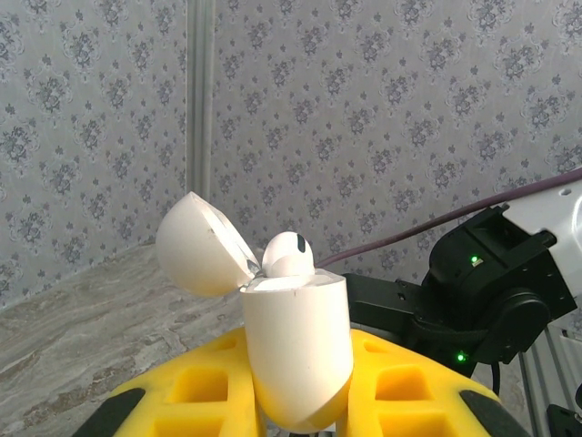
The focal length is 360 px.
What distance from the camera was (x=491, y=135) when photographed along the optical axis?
0.591 metres

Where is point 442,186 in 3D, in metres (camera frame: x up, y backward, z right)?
(0.059, -0.644, 0.278)

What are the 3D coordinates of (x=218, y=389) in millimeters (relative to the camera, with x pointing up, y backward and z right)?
(-33, -69, -14)

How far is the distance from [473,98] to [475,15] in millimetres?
126

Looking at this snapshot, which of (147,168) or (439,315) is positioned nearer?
(439,315)

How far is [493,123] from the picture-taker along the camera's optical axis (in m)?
0.586

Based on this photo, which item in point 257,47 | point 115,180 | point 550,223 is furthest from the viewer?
point 257,47

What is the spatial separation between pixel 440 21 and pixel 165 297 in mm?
636

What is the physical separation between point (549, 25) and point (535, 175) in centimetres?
22.3

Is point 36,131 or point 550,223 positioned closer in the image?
point 550,223

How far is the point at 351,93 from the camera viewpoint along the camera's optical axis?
2.169 feet

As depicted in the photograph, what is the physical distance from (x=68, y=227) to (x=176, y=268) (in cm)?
62.3

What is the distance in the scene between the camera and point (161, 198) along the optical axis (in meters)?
0.789

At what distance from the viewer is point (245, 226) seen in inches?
33.81

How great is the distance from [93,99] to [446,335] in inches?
24.18

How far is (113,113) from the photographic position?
24.39 inches

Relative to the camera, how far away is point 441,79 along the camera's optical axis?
0.600m

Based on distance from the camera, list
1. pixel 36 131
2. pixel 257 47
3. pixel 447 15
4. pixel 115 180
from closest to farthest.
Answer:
pixel 36 131
pixel 447 15
pixel 115 180
pixel 257 47

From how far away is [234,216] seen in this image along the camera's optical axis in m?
0.863

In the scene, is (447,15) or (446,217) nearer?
(446,217)

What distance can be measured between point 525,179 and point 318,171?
365 mm

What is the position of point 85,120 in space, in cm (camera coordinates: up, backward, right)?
(15.9, -57.5, -33.2)

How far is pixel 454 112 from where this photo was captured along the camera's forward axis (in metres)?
0.605
